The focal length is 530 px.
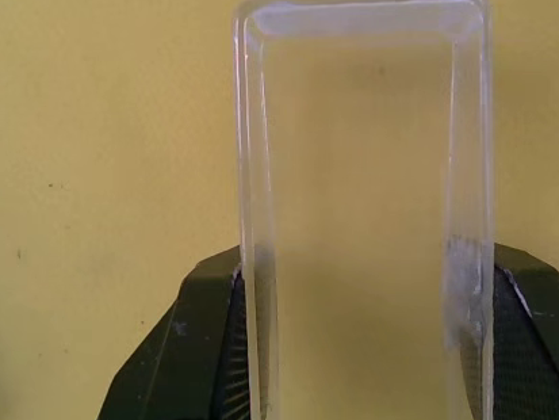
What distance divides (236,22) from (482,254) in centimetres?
6.4

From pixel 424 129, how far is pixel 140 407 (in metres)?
0.067

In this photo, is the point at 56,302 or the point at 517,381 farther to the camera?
the point at 56,302

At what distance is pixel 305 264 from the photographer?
0.340 ft

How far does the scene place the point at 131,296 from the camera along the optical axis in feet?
0.401

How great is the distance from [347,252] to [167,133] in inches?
1.83

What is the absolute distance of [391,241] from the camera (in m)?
0.101

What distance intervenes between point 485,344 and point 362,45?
0.183 ft

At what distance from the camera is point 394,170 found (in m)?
0.099

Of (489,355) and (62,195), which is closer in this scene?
(489,355)

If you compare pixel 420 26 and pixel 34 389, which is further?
pixel 34 389

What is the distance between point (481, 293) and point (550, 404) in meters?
0.026

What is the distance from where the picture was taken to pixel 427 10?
0.093 metres

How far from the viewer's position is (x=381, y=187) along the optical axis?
0.327 feet

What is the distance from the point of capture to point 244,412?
0.245 ft

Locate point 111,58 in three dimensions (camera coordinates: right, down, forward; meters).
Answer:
(-0.036, -0.033, 0.117)

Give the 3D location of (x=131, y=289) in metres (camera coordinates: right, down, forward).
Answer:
(-0.033, 0.018, 0.122)

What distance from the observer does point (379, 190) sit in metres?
0.100

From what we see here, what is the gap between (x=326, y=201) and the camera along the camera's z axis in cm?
10.2

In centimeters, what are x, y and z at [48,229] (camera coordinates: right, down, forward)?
(-5.4, 0.5, 12.6)
